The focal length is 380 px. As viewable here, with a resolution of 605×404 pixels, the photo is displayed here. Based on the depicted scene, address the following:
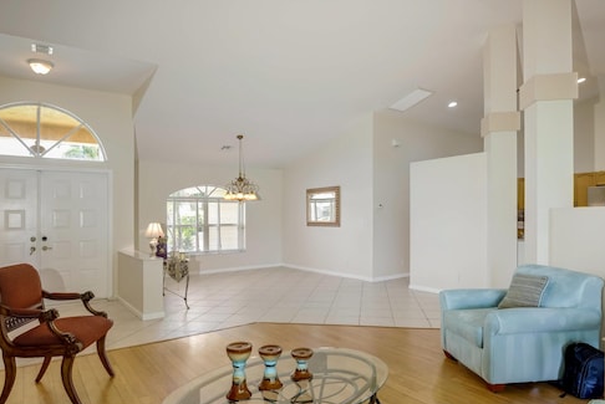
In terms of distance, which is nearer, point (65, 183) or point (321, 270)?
point (65, 183)

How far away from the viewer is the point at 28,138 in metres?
5.75

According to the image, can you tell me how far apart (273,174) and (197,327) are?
5596 mm

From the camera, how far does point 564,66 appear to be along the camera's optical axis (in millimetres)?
3554

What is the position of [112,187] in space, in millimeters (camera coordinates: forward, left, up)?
(6212, 2994, 219)

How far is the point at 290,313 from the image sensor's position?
506 centimetres

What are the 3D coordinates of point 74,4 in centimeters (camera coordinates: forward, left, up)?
(388, 218, 188)

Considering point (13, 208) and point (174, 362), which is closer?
point (174, 362)

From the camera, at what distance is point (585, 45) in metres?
4.76

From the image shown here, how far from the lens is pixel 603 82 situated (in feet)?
20.0

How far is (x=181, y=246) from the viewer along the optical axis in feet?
27.8

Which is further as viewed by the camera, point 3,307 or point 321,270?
point 321,270

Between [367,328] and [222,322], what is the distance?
5.86ft

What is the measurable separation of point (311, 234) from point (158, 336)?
16.4ft

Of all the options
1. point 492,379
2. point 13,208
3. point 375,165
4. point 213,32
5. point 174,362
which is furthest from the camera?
point 375,165

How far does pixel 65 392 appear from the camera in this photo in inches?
114

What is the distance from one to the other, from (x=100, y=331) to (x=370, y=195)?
531 cm

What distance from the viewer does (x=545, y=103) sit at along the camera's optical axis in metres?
3.55

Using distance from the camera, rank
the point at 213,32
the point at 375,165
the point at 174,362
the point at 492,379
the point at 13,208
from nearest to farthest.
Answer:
the point at 492,379 → the point at 174,362 → the point at 213,32 → the point at 13,208 → the point at 375,165

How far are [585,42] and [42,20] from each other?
6.12 meters

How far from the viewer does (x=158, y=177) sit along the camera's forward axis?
814 cm

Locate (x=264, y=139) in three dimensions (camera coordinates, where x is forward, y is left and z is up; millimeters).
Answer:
(7709, 740, 1215)

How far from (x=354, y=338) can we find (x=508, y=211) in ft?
8.45
